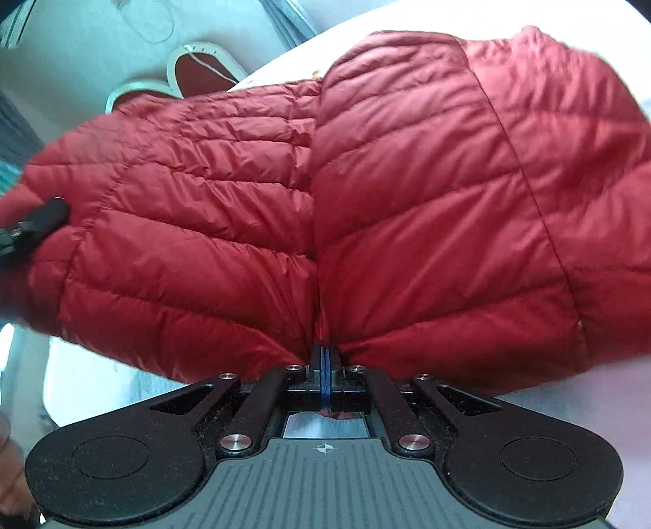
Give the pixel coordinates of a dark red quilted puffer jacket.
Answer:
(366, 204)

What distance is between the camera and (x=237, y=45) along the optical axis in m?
1.06

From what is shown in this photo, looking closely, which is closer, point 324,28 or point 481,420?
point 481,420

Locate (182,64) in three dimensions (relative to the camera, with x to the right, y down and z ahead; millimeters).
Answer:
(-698, -1058, 1064)

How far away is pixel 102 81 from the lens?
1.05m

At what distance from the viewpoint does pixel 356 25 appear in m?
0.43

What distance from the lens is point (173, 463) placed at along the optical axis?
0.154 feet

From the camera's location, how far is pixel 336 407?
0.09 m

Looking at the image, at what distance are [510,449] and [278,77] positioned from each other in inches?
23.82

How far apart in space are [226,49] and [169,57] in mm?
305

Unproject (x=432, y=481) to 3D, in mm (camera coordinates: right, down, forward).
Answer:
(20, 37, 45)

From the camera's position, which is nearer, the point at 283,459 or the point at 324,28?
the point at 283,459

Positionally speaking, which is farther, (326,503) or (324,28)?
(324,28)

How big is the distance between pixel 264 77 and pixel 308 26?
71.0 centimetres

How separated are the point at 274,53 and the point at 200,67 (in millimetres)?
363

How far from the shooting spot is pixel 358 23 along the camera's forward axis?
1.398 ft

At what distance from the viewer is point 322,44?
45.1 cm

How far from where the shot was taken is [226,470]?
0.05 m
